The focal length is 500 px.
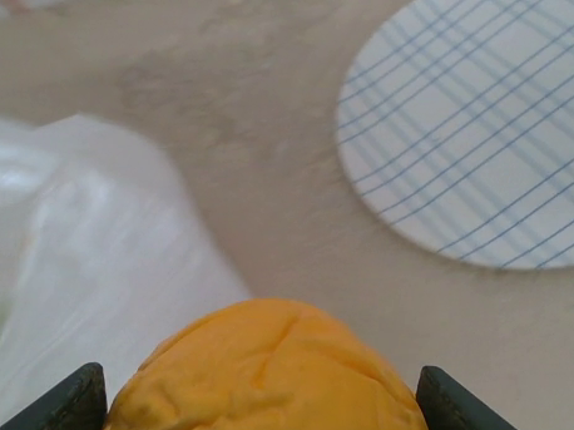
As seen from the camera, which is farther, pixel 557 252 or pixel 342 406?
pixel 557 252

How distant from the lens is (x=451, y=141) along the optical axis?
0.371 meters

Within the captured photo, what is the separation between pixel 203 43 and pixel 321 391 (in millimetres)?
482

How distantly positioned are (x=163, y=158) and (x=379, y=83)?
0.205m

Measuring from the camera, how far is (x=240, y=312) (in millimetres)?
94

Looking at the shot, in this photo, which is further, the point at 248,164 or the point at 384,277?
the point at 248,164

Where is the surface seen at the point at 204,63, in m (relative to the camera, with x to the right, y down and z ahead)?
(-0.083, -0.152, 0.493)

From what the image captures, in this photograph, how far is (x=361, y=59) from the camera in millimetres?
419

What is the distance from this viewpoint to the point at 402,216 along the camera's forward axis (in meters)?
0.354

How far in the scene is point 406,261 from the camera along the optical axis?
0.350 meters

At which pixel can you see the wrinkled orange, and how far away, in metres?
[265,423], 0.073 metres

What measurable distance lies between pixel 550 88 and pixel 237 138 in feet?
0.805

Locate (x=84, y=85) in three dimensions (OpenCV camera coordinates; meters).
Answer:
(-0.227, -0.145, 0.541)

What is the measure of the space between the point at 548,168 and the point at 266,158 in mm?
210

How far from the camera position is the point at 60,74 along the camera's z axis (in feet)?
1.852

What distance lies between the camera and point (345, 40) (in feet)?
1.465

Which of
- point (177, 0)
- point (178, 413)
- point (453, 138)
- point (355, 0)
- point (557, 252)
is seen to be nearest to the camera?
point (178, 413)

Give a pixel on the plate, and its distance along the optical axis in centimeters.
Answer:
[509,115], 36.4 centimeters

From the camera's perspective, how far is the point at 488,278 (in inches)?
12.93
